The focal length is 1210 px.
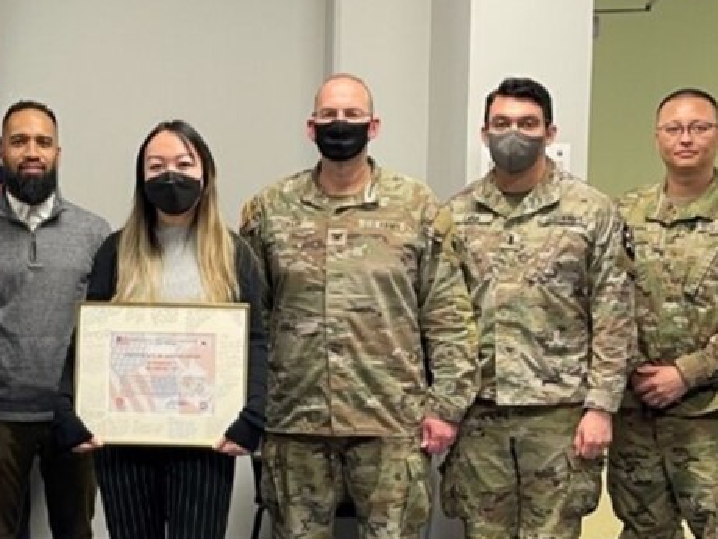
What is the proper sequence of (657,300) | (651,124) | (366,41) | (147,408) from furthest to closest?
(651,124) → (366,41) → (657,300) → (147,408)

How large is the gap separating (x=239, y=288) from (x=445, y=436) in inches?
26.9

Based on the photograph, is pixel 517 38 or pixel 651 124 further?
pixel 651 124

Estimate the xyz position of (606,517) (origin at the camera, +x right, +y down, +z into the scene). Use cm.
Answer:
(108, 110, 549)

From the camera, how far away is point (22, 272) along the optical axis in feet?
10.1

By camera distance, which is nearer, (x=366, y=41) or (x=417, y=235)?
(x=417, y=235)

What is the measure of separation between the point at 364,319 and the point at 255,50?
66.9 inches

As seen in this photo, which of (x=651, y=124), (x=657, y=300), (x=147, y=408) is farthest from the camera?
(x=651, y=124)

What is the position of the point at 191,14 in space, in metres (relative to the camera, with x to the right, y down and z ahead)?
(-0.62, -0.93, 4.43)

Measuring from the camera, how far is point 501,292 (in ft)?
10.7

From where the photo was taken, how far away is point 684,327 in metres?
3.34

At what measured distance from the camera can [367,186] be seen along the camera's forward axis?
3.18 m

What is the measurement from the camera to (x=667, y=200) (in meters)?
3.42

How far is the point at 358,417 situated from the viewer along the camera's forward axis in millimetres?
3116

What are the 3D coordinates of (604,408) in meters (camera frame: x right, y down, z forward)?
(0.63, 0.36, 3.22)

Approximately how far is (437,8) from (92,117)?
1291 mm

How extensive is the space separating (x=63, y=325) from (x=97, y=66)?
5.11 feet

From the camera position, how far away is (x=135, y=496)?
2.85m

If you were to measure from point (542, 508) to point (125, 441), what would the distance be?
1174 millimetres

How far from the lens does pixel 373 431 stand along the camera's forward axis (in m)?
3.13

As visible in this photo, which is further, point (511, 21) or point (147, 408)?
point (511, 21)

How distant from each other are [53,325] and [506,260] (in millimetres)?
1199

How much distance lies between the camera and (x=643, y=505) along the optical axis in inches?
136
